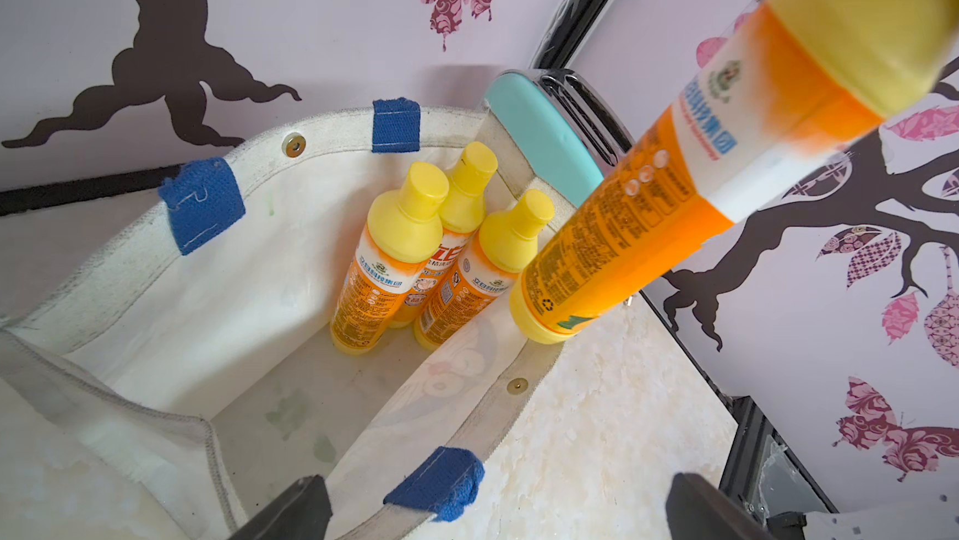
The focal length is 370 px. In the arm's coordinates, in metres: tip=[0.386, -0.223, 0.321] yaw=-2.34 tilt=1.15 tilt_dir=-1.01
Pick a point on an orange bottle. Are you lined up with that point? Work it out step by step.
Orange bottle: pixel (621, 242)
Going straight down, the gripper lands at: (402, 527)
Offset right in the picture: about 0.059 m
Offset up in the picture: about 0.099 m
Picture right, in the arm's axes = (cos(yaw), sin(yaw)) = (cos(-2.34), sin(-2.34)) = (-0.696, -0.718)
Picture up, in the arm's axes = (-sin(yaw), cos(yaw)) = (0.718, -0.696)
Move = offset right * picture right + offset up * picture up = 0.059 * (-0.696, -0.718) + 0.099 * (0.718, -0.696) = (0.030, -0.111) m
Goal = tip + move = (0.386, -0.223) + (0.030, -0.111) = (0.416, -0.334) m
Distance to move = sqrt(0.030^2 + (-0.111)^2) = 0.115 m
Lined up (within 0.02 m)? 0.115 >= 0.02, so no
